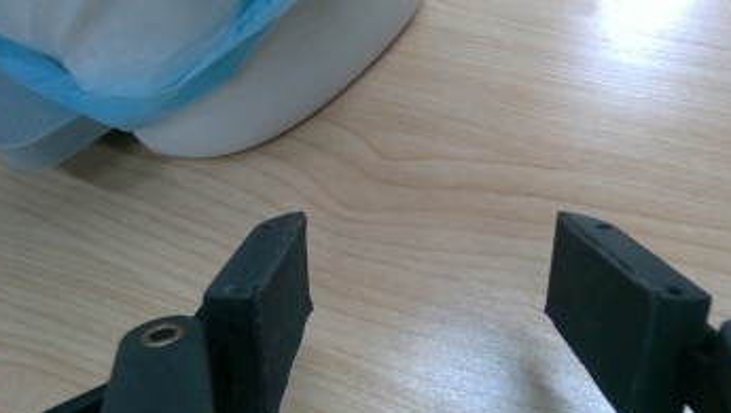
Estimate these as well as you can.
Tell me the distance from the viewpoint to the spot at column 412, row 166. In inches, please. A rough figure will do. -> 7 inches, roughly.
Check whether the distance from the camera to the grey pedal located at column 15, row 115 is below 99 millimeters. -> Nope.
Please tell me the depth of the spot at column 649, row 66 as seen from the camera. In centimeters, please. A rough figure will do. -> Close to 18 centimeters.
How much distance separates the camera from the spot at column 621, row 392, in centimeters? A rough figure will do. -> It's about 7 centimeters away.
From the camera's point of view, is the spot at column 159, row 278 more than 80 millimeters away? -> Yep.
